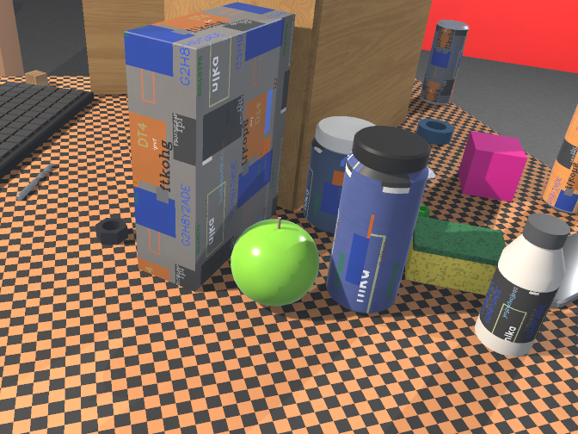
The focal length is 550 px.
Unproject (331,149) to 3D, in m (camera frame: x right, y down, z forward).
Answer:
(0.041, -0.065, 0.522)

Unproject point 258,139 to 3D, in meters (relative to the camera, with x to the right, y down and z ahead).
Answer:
(-0.028, -0.070, 0.494)

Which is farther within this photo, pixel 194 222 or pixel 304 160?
pixel 304 160

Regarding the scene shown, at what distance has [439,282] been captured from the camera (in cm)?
50.6

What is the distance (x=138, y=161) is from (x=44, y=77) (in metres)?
0.503

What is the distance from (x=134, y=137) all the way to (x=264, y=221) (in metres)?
0.123

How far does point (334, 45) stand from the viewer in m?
0.540

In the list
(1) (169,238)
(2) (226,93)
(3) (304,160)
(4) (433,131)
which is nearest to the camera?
(2) (226,93)

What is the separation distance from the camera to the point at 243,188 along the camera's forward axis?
19.57 inches

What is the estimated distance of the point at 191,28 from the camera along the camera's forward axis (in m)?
0.403

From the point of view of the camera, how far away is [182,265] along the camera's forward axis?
462 mm

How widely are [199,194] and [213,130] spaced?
1.99 inches

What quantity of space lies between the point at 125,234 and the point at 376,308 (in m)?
0.246

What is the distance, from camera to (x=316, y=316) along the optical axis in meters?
0.460

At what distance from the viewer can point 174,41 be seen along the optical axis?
37.0 centimetres

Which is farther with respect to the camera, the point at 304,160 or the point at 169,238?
the point at 304,160

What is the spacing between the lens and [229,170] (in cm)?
46.0

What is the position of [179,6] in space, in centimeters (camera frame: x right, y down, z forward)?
(-11.2, -21.5, 56.0)

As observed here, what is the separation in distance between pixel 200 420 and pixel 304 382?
3.12 inches

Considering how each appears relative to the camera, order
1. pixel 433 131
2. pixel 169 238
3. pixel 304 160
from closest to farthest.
pixel 169 238
pixel 304 160
pixel 433 131

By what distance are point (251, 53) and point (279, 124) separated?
0.106 m

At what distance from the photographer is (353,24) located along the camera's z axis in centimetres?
56.5
